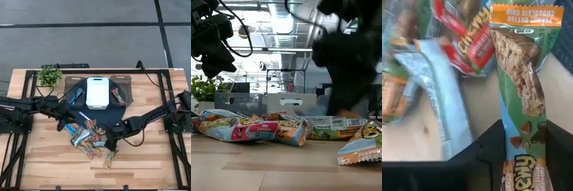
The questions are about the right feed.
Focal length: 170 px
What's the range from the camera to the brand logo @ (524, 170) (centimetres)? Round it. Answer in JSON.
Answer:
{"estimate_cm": 9}
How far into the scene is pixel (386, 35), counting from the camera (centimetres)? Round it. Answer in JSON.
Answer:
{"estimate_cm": 15}
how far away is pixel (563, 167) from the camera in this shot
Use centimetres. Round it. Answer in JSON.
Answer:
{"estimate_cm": 6}
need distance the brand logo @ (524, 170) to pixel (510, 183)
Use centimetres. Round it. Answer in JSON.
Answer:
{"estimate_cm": 1}
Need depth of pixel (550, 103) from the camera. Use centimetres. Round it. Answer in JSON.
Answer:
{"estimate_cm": 12}
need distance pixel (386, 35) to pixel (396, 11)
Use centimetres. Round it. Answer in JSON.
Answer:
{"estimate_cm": 2}
